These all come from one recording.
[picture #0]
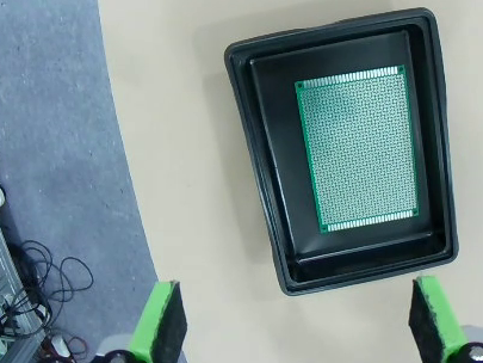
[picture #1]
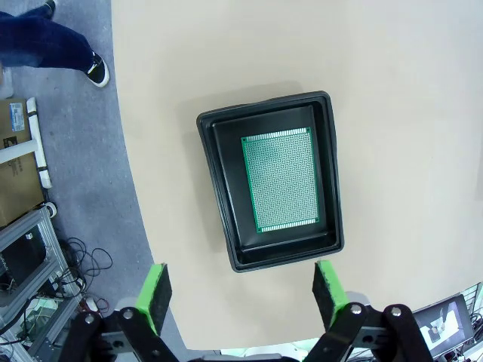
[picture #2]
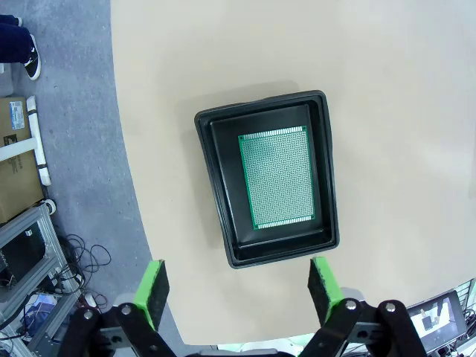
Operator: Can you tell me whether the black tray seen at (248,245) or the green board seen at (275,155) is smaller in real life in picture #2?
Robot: The green board.
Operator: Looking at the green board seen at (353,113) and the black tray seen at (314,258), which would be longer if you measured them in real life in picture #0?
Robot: The black tray.
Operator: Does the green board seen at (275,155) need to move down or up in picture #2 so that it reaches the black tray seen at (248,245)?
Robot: Down.
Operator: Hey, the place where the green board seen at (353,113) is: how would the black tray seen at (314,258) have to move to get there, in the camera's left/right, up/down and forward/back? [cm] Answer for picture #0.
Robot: Right 2.7 centimetres, then up 11.2 centimetres, then back 3.2 centimetres.
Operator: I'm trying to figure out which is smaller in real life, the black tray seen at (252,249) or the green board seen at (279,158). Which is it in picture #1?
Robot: The green board.
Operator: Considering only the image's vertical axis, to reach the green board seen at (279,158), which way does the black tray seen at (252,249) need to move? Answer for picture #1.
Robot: Up.
